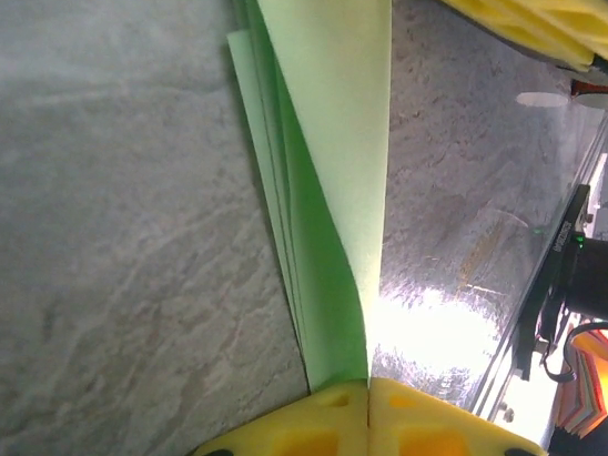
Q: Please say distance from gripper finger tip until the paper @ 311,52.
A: approximately 7.0 cm
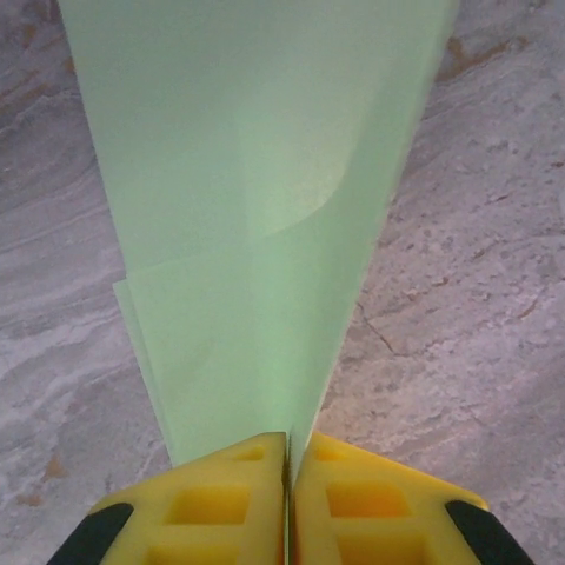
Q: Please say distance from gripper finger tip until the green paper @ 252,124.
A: approximately 7.1 cm
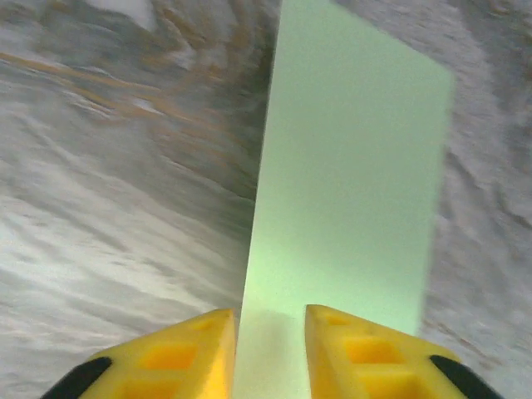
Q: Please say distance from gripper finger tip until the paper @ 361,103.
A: approximately 9.4 cm
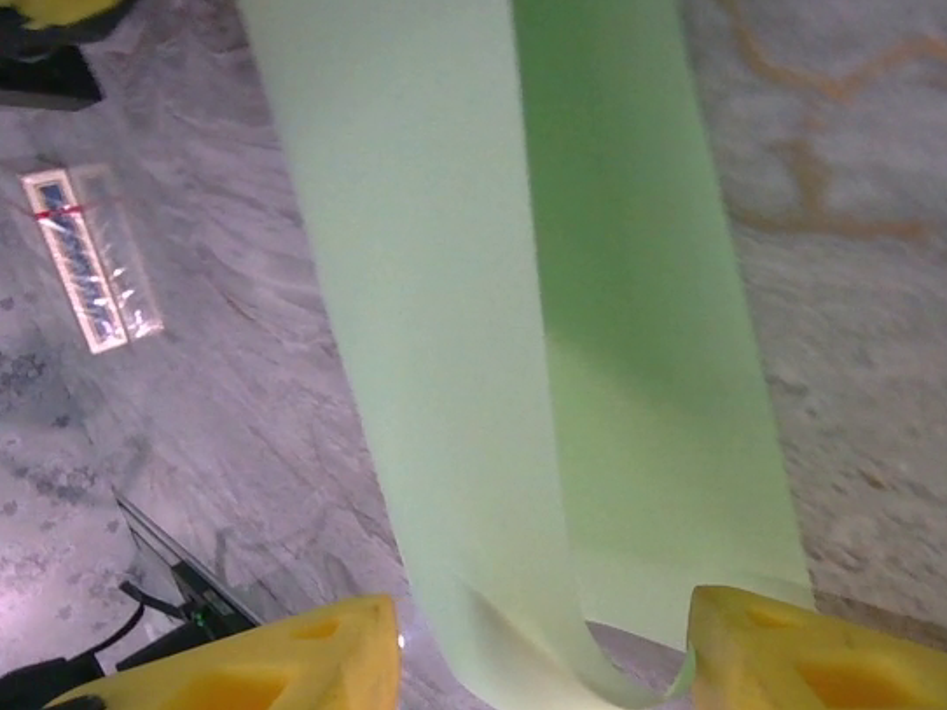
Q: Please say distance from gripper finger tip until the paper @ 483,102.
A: approximately 7.3 cm
